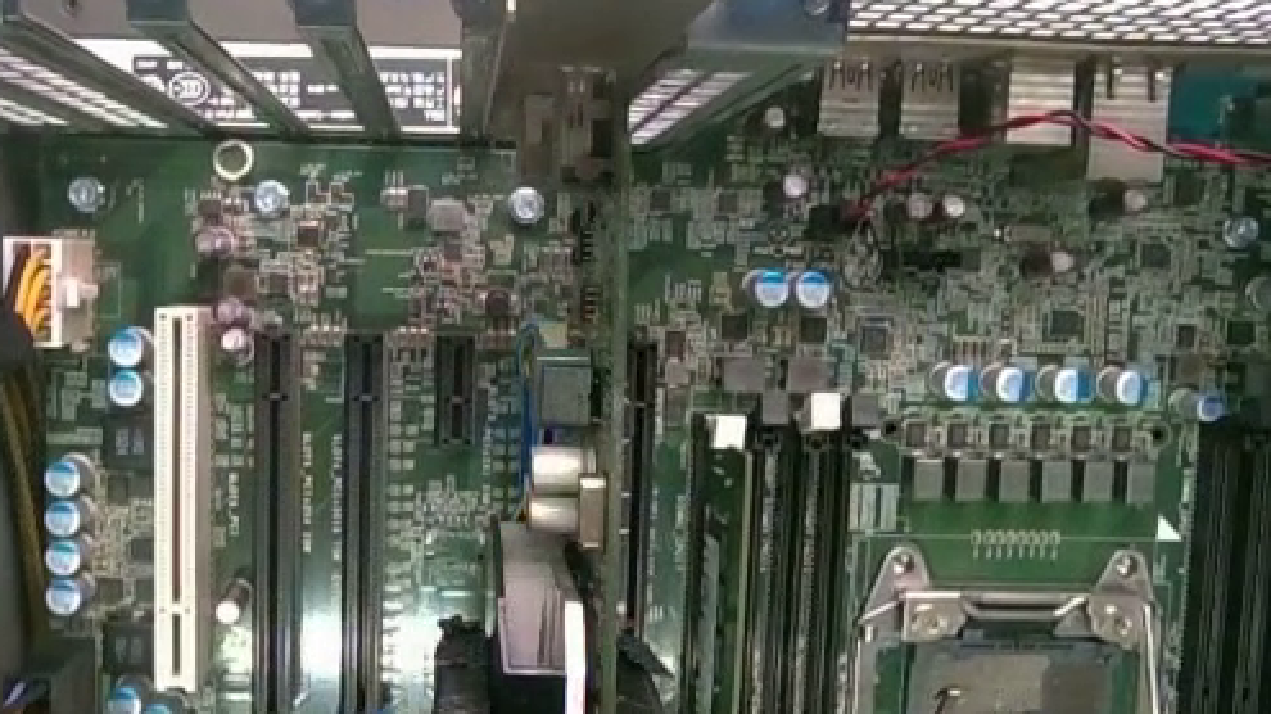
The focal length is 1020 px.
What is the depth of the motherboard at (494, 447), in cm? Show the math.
Physical size ≈ 27.4 cm
Opposite edges: (50, 417), (1197, 496)
Apparent size = sqrt((1197 - 50)^2 + (496 - 417)^2) = 1150 px
Depth = focal length * physical size / apparent size = 1020 * 27.4 / 1150 = 24.3 cm
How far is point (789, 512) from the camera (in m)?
0.236
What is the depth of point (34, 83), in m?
0.164
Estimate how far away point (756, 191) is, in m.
0.233
